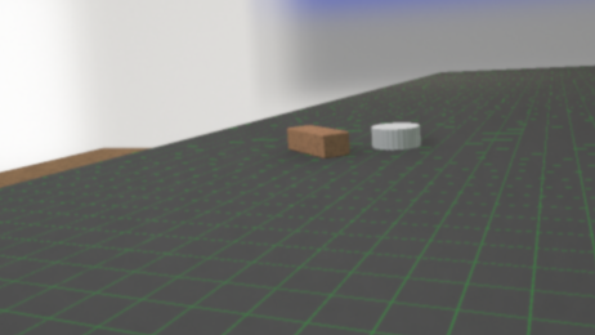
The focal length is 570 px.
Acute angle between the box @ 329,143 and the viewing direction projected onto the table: 26 degrees
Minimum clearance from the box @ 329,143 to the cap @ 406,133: 0.027m
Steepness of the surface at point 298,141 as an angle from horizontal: 90 degrees
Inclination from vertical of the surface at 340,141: 1 degree
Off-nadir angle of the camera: 79 degrees
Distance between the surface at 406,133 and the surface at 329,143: 0.057m
